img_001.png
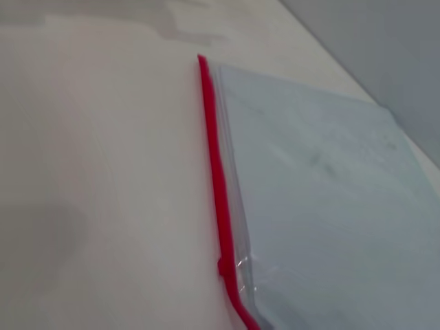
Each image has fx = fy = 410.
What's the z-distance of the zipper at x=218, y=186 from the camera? About 29.5 centimetres
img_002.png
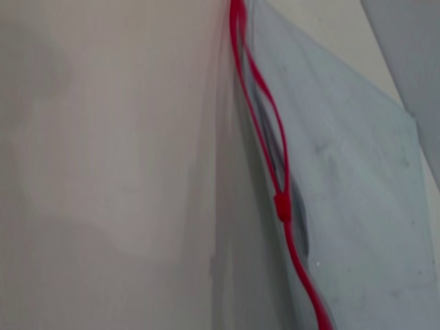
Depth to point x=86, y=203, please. About 18.5 centimetres
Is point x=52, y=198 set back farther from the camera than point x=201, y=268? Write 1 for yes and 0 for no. 0
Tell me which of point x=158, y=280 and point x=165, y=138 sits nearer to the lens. Point x=158, y=280
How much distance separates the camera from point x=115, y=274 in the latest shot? About 18.0 centimetres
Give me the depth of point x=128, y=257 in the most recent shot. About 18.6 centimetres
